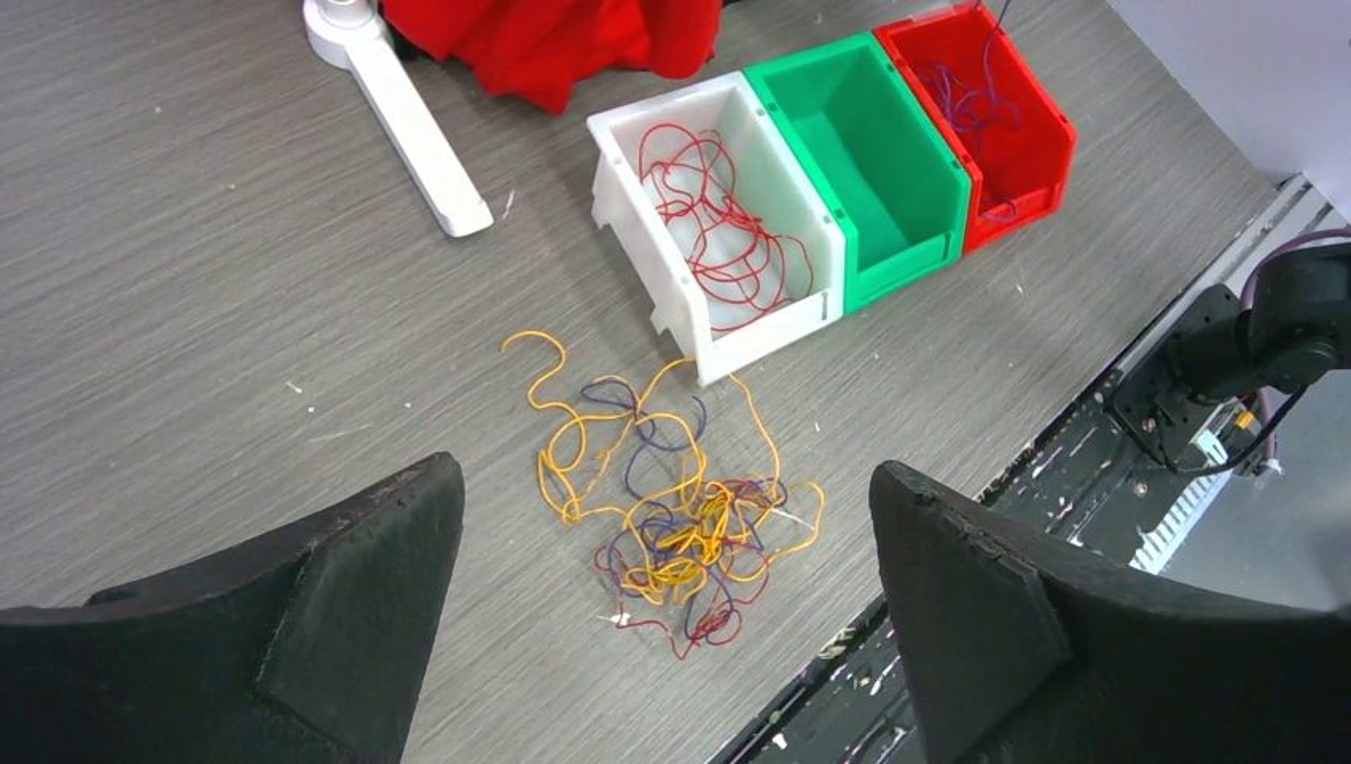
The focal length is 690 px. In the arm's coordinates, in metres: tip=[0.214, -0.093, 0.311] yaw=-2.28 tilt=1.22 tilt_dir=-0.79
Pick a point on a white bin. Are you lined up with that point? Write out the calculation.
White bin: pixel (716, 104)
Going straight down, the gripper lands at: (565, 571)
Gap right in the image ≈ 0.081 m
Gap up in the image ≈ 0.311 m
Image right, in the arm's axes = (cos(yaw), sin(yaw)) = (cos(-2.28), sin(-2.28)) = (-0.651, -0.759)
Image up, in the arm's axes = (-sin(yaw), cos(yaw)) = (0.759, -0.651)
Move = gap right × image right + gap up × image up = 0.081 × (-0.651, -0.759) + 0.311 × (0.759, -0.651) = (0.183, -0.264) m
Goal = tip + move = (0.214, -0.093) + (0.183, -0.264) = (0.397, -0.357) m
Length of the move = √(0.183² + (-0.264)²) = 0.321 m
Lined up (within 0.02 m)? 0.321 ≥ 0.02, so no
